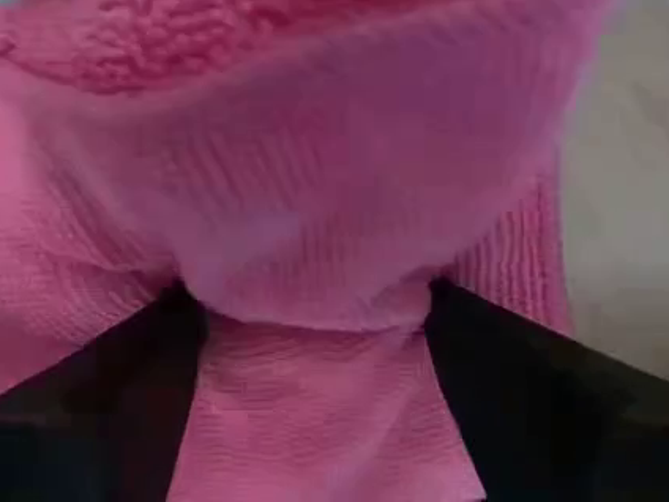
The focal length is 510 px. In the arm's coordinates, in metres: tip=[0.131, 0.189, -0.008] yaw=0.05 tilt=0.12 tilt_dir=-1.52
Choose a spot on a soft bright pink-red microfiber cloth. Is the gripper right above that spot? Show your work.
Soft bright pink-red microfiber cloth: pixel (250, 120)
Spot straight below the gripper: (318, 306)
Error right in the picture ≈ -0.014 m
Error up in the picture ≈ 0.042 m
Picture right, in the arm's axes = (cos(yaw), sin(yaw)) = (cos(0.05), sin(0.05)) = (0.999, 0.050)
Picture up, in the arm's axes = (-sin(yaw), cos(yaw)) = (-0.050, 0.999)
Move = error right × picture right + error up × picture up = -0.014 × (0.999, 0.050) + 0.042 × (-0.050, 0.999) = (-0.016, 0.041) m
Target = tip + move = (0.131, 0.189) + (-0.016, 0.041) = (0.115, 0.230) m
Length of the move = √((-0.016)² + 0.041²) = 0.044 m
Lined up (within 0.02 m)? 0.044 ≥ 0.02, so no
